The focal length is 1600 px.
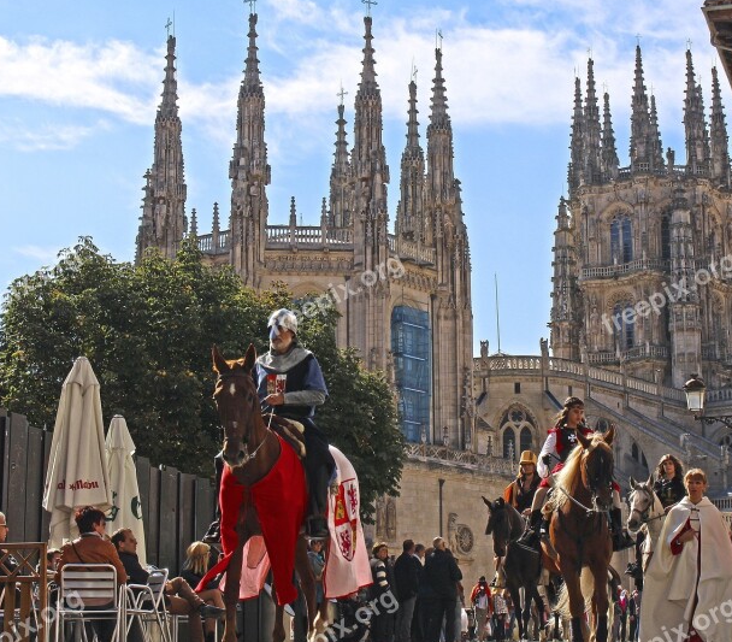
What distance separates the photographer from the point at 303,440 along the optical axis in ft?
37.3

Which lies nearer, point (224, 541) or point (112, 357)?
point (224, 541)

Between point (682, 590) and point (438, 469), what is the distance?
43537 mm

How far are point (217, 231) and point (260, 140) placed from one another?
4.24 meters

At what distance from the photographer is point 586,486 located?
513 inches

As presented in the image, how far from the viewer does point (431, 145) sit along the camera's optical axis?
2426 inches

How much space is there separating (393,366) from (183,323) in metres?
21.6

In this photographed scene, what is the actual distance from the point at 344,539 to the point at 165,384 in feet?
70.3

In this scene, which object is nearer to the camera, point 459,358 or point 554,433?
point 554,433

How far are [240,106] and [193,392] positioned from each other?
25.5m

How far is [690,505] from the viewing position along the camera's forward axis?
13096mm

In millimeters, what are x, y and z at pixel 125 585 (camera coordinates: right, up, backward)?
(-1969, -2171, -13057)

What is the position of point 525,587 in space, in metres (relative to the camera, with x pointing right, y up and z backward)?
(1.75, -2.91, -17.43)

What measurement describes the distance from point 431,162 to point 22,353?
3053 centimetres

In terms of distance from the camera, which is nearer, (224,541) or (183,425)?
(224,541)

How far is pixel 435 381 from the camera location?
60302mm

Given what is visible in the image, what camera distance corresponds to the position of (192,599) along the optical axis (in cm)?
1466

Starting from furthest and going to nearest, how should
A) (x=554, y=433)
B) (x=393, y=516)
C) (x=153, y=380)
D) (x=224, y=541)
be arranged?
(x=393, y=516) > (x=153, y=380) > (x=554, y=433) > (x=224, y=541)

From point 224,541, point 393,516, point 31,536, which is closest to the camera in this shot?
point 224,541

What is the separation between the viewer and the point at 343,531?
11621mm

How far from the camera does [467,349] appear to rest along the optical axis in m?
61.0

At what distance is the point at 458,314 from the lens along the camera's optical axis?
200 ft

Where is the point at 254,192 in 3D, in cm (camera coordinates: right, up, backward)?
(-391, 453, -5609)
